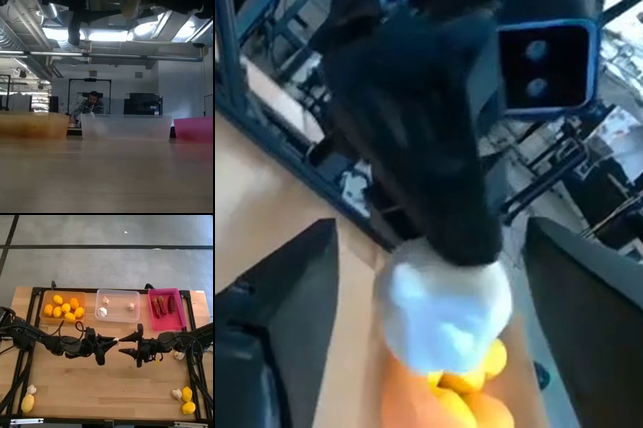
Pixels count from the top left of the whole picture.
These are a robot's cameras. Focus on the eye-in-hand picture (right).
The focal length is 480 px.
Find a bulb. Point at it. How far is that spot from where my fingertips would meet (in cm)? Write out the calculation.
Where the fingertips would meet: pixel (427, 245), depth: about 10.9 cm
Bulb: pixel (444, 310), depth: about 12.1 cm
Ahead = object depth - fingertip depth = 12.1 - 10.9 = 1.2 cm
Right of the fingertips: about 0.6 cm
Down from the fingertips: about 1.9 cm
Straight-line distance = sqrt(ahead^2 + right^2 + down^2) = sqrt(1.2^2 + 0.6^2 + 1.9^2) = 2.3 cm
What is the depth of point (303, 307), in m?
0.08
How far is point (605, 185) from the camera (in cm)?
441.8
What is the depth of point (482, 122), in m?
0.16
